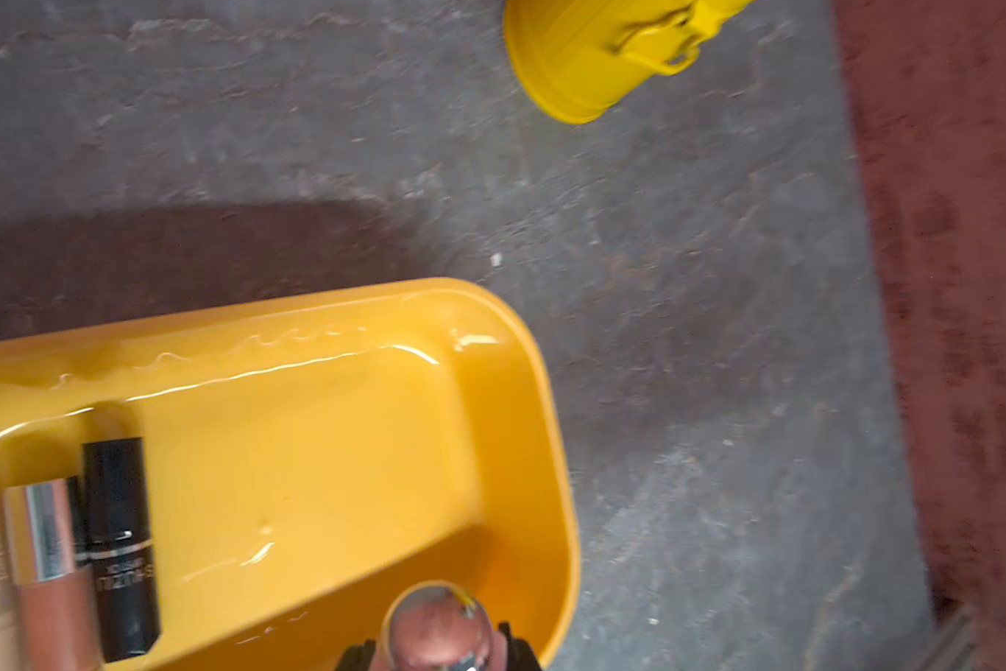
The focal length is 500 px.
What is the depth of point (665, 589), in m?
0.343
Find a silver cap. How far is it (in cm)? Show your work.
Pixel: (437, 630)
Endpoints: (381, 646), (489, 657)
Size in the image = sqrt((489 - 381)**2 + (657 - 646)**2) = 109 px
Actual size ~ 1.6 cm
Depth = focal length * actual size / size in the image = 500 * 1.6 / 109 = 7.3 cm
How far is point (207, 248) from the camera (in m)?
0.223
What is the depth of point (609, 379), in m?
0.329
